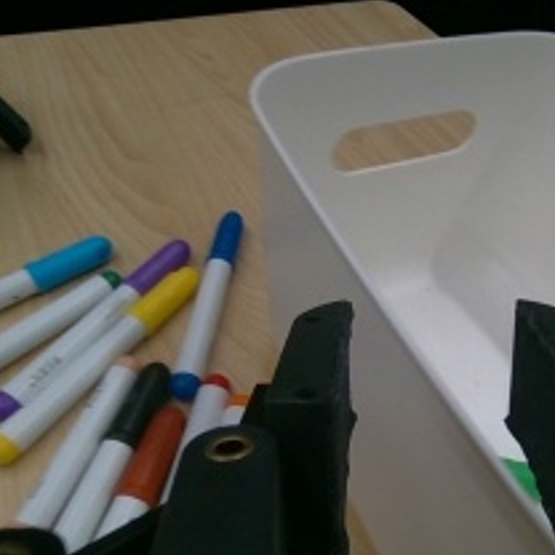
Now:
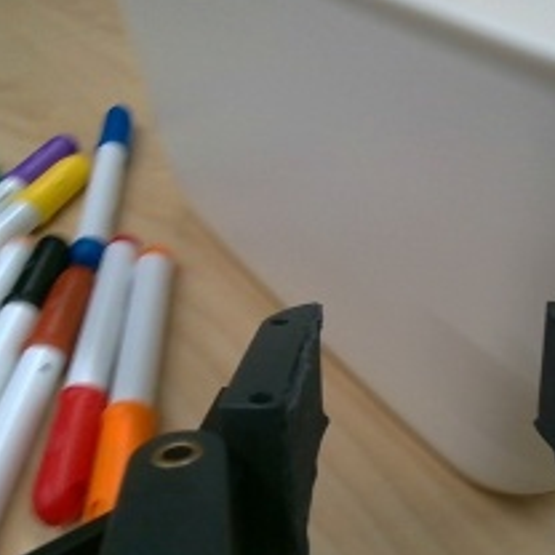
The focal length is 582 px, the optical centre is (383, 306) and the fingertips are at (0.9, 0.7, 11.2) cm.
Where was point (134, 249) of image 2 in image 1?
[225, 394]
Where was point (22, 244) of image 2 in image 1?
[129, 368]
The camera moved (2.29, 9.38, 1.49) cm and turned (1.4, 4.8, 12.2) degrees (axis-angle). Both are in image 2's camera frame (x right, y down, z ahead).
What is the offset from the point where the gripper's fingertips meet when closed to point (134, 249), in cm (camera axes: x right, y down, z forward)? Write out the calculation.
Same point in image 1: (225, 394)
Lens distortion: small
Corrected for the turn = (225, 394) rotated by (-1.4, -4.8, -12.2) degrees = (195, 449)
Shift in y = 449 − 249 = 200 px
Pixels from centre = 449 − 306 = 143 px
Depth = (focal length × move down − pixels from centre × move ahead) ÷ shift = (582 × 9.38 − 143 × 1.49) ÷ 200 = (5459.16 − 213.07) ÷ 200 = 5246.09 ÷ 200 = 26.2 cm
Right of the camera = (x − centre x) × depth ÷ focal length = (134 − 383) × 26.2 ÷ 582 = -11.2 cm
Down from the camera = (y − centre y) × depth ÷ focal length = (249 − 306) × 26.2 ÷ 582 = -2.6 cm
Offset = (right, down, depth) − fingertips = (-11.2, -2.6, 26.2) − (0.9, 0.7, 11.2) = (-12.1, -3.3, 15.0) cm
Between the fingers? no
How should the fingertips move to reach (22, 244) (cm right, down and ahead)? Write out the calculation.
Same point in image 1: (129, 368)
Lens distortion: small
Corrected for the turn = (129, 368) rotated by (-1.4, -4.8, -12.2) degrees = (89, 445)
Shift in y = 445 − 244 = 201 px
Pixels from centre = 445 − 306 = 139 px
Depth = (focal length × move down − pixels from centre × move ahead) ÷ shift = (582 × 9.38 − 139 × 1.49) ÷ 201 = (5459.16 − 207.11) ÷ 201 = 5252.05 ÷ 201 = 26.1 cm
Right of the camera = (x − centre x) × depth ÷ focal length = (22 − 383) × 26.1 ÷ 582 = -16.2 cm
Down from the camera = (y − centre y) × depth ÷ focal length = (244 − 306) × 26.1 ÷ 582 = -2.8 cm
Offset = (right, down, depth) − fingertips = (-16.2, -2.8, 26.1) − (0.9, 0.7, 11.2) = (-17.1, -3.5, 14.9) cm
Between the fingers? no
